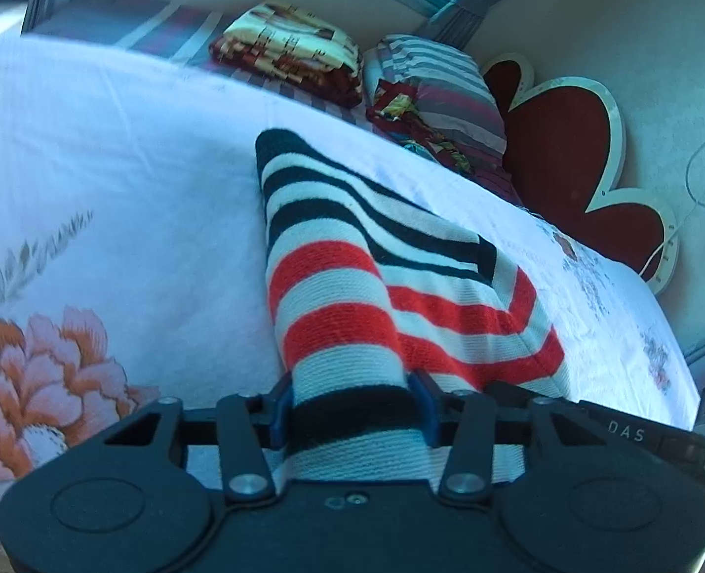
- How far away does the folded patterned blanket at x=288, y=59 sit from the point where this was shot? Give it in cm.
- About 93.1 cm.
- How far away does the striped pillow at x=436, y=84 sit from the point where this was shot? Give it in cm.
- About 112.3 cm.
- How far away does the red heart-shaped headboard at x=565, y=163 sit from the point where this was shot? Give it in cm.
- About 119.4 cm.
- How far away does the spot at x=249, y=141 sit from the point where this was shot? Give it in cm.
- About 28.5 cm.
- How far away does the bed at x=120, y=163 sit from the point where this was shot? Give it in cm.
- About 20.4 cm.
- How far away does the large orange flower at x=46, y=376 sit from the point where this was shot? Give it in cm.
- About 11.8 cm.
